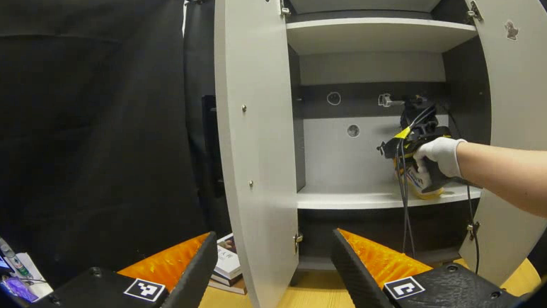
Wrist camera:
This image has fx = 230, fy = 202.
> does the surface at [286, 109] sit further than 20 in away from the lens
No
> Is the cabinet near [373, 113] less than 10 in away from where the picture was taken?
No
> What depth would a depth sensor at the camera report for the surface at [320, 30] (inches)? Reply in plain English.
The surface at [320, 30] has a depth from the camera of 16.2 in.
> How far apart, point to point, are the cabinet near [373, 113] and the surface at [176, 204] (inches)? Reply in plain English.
The cabinet near [373, 113] and the surface at [176, 204] sit about 35.7 in from each other.
